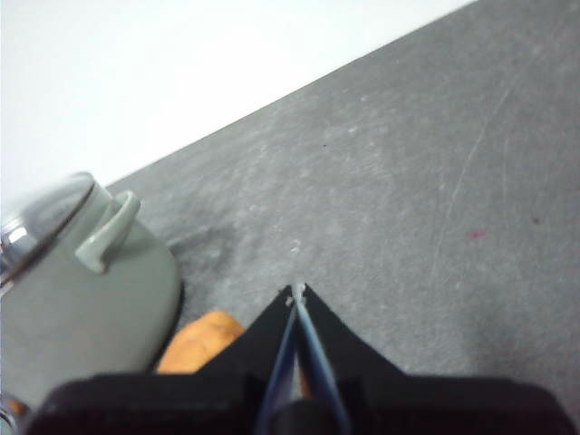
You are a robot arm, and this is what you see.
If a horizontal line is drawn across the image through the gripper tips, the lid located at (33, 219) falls above it.
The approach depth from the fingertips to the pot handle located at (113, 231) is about 161 mm.
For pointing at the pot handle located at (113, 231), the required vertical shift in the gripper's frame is down.
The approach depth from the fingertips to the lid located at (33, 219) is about 278 mm.
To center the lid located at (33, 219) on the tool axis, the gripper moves 271 mm left and 84 mm down.
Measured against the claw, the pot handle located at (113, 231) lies left.
